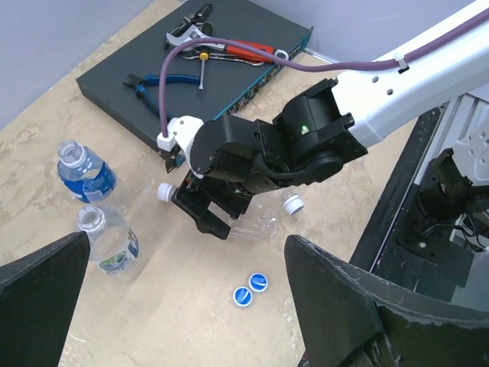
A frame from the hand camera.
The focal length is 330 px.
- From the camera's view, does the cap located at (257, 278) sit to the right or to the left of the bottle located at (86, 175)?
= right
- Starting at the cap located at (257, 278) in the picture, would you move down or up to reach the bottle located at (86, 175)?
= up
- Will the fingertips go beyond the cap located at (257, 278) if the gripper is pushed forward 8 cm? Yes or no?
= no
- If the gripper travels 40 cm the way it's pointing, do its fingertips pass the point level with the bottle located at (86, 175)? Yes or no?
= yes
